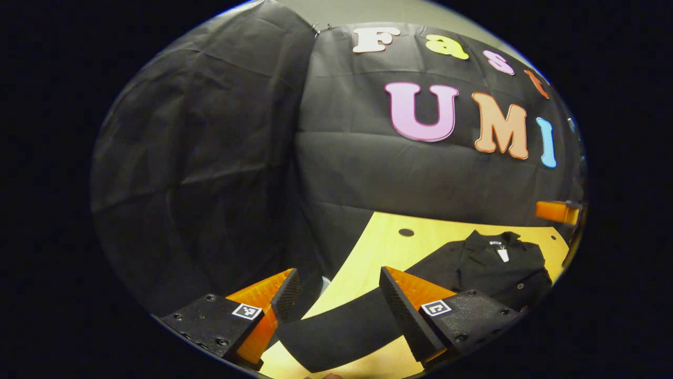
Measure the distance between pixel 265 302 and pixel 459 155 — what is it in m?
0.679

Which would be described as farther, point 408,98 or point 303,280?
point 303,280

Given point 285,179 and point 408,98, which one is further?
point 285,179

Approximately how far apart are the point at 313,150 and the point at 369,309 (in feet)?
2.240

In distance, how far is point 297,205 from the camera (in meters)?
0.831

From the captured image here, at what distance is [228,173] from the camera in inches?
15.78

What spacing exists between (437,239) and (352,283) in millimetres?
310

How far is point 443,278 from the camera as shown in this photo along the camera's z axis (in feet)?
0.765

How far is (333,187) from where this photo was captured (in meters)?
0.735

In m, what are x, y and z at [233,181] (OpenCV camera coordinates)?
(-0.305, -0.033, 0.425)

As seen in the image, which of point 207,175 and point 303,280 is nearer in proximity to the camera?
point 207,175

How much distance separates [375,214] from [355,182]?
0.177 metres

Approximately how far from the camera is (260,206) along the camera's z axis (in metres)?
0.562

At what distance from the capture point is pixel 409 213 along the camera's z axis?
0.621 m

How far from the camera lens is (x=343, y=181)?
70.2 cm

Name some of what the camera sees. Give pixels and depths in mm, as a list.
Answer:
- table (384, 248): 368 mm

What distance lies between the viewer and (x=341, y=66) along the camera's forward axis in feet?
1.776

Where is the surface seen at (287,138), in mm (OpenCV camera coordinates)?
(-212, -261, 670)
